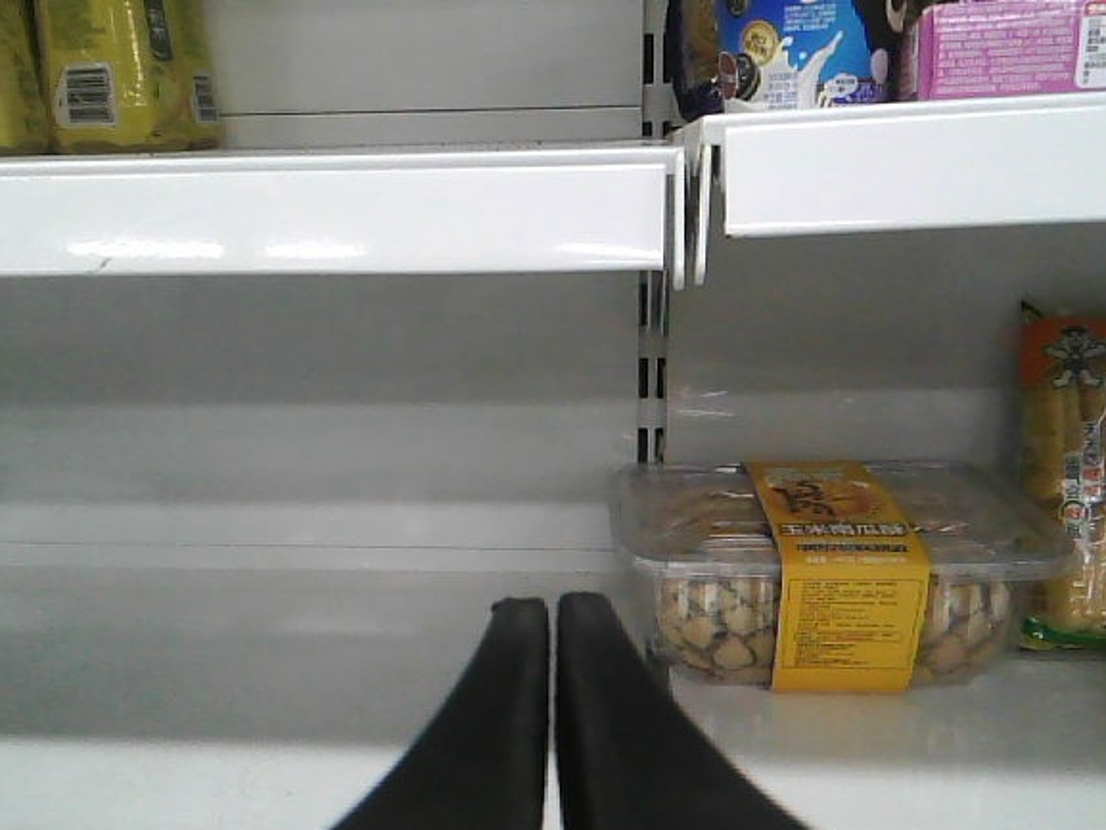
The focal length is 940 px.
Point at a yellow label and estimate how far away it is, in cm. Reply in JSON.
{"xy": [832, 576], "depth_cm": 47.7}
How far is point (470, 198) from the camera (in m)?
0.253
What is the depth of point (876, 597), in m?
0.480
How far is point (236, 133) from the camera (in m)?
0.594
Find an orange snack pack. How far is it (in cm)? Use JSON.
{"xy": [1080, 480], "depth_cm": 54.5}
